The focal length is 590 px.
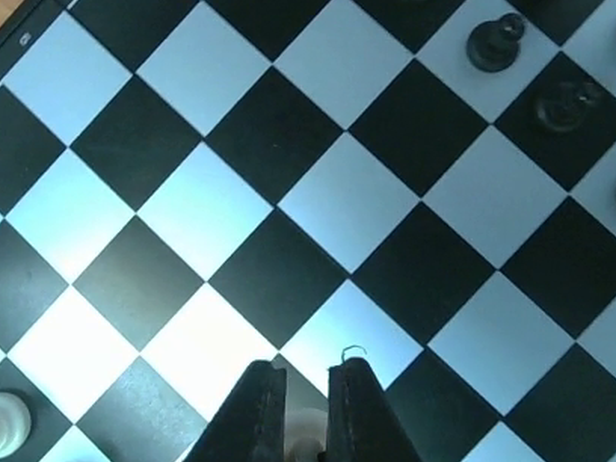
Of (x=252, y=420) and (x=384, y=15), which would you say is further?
(x=384, y=15)

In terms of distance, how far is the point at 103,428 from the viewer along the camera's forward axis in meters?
0.192

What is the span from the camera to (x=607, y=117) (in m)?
0.177

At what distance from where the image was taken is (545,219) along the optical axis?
18.0 centimetres

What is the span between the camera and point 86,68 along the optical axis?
0.188 m

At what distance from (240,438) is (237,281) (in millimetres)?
123

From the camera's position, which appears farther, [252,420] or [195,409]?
[195,409]

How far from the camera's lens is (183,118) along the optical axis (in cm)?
18.7

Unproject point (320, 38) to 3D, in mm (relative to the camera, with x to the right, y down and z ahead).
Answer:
(4, -61, 182)

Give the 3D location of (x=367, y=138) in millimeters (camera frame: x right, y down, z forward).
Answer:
(19, -29, 183)

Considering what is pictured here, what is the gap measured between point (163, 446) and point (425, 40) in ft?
0.497

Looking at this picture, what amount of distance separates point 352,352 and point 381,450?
4.85 inches

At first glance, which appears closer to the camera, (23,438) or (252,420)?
(252,420)

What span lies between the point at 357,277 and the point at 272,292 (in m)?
0.027

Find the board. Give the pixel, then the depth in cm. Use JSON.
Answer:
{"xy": [319, 49], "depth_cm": 18.3}

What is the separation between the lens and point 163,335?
0.622 feet

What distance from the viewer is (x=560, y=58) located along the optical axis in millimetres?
178

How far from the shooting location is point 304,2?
7.18 inches
